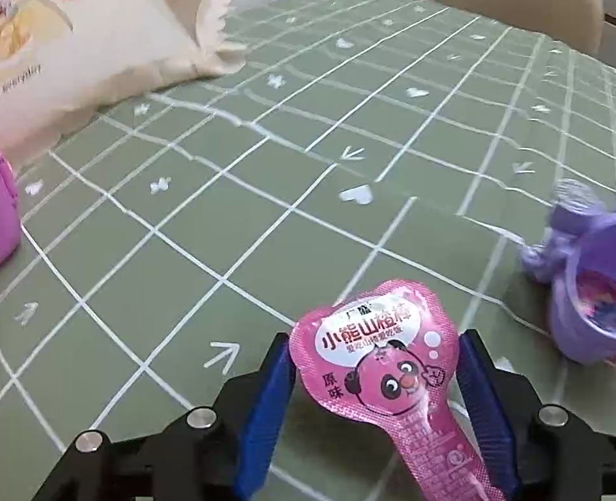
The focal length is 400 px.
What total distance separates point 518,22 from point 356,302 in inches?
33.44

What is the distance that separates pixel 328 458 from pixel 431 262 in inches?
3.69

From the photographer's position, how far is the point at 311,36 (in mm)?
350

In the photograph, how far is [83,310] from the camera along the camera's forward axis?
0.155 meters

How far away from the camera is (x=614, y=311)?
0.132m

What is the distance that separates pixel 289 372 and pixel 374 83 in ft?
0.781

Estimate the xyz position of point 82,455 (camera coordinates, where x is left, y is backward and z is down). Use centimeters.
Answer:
(5.1, -6.6, 4.3)

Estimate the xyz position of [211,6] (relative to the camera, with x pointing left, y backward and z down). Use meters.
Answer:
(0.133, -0.413, -0.299)

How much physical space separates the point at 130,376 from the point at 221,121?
0.560ft

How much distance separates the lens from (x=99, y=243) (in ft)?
0.588

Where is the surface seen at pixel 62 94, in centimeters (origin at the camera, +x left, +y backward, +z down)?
(18.7, -23.5, -11.2)

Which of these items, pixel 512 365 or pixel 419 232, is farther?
pixel 419 232

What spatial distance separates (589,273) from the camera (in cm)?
13.6

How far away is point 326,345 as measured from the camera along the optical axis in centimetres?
11.3

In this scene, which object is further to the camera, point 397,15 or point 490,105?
point 397,15

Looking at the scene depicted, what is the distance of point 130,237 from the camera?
0.181 meters

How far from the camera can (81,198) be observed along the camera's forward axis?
0.665 ft

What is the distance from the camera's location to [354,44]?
0.336 metres

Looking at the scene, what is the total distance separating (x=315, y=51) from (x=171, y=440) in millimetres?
335

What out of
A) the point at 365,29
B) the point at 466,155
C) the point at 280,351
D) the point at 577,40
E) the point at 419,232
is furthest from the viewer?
the point at 577,40

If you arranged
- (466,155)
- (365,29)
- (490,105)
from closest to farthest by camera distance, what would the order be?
(466,155), (490,105), (365,29)

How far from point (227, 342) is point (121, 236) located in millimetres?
84

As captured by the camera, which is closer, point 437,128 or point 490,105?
point 437,128
